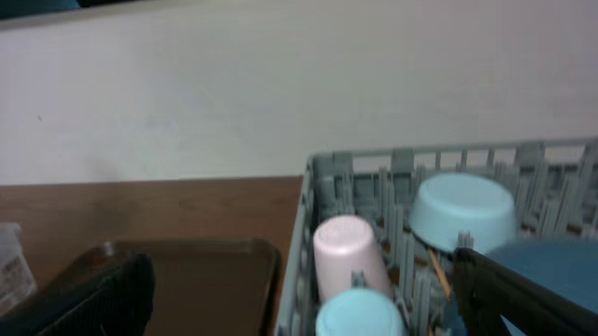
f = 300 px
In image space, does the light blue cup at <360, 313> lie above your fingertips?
no
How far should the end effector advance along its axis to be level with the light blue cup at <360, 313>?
7.1 centimeters
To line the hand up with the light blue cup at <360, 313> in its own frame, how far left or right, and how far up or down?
right: 4.2 centimeters, down: 10.1 centimeters
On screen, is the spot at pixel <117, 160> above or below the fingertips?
above
